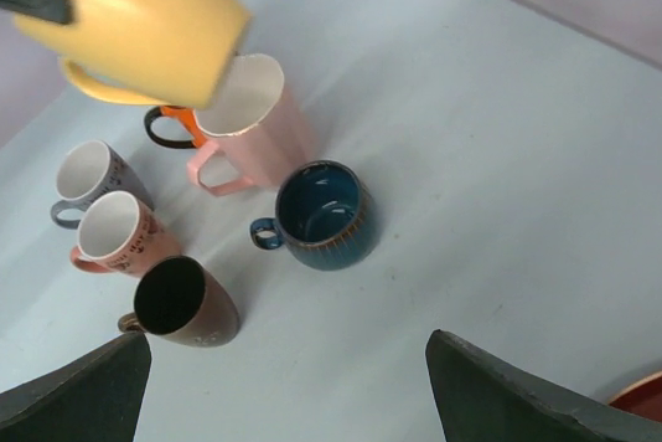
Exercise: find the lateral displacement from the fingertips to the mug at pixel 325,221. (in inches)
Something like 1.3 in right.
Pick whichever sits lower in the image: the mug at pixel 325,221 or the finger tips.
The finger tips are lower in the image.
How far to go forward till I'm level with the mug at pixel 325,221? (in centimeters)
25.1 cm in the pointing direction.
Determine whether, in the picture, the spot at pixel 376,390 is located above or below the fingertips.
In the picture, the spot at pixel 376,390 is below the fingertips.
